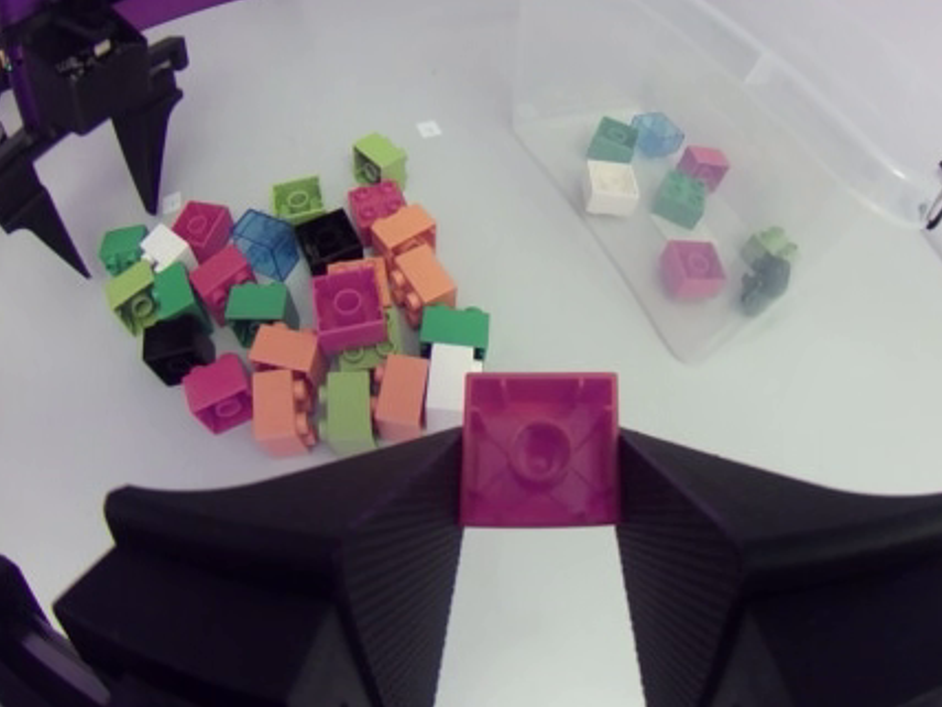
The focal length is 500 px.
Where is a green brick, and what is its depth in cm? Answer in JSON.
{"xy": [119, 247], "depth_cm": 20.8}
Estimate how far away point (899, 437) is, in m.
0.287
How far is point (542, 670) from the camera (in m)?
0.179
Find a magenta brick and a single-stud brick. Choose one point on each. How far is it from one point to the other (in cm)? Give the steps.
Magenta brick: pixel (540, 417), depth ≈ 9.7 cm
Single-stud brick: pixel (263, 234), depth ≈ 23.5 cm
Difference across the image ≈ 16.2 cm
Depth difference = 23.5 − 9.7 = 13.8 cm
Total distance = √(difference across the image² + depth difference²) = √(16.2² + 13.8²) = 21.3 cm
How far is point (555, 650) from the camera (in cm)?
18.5
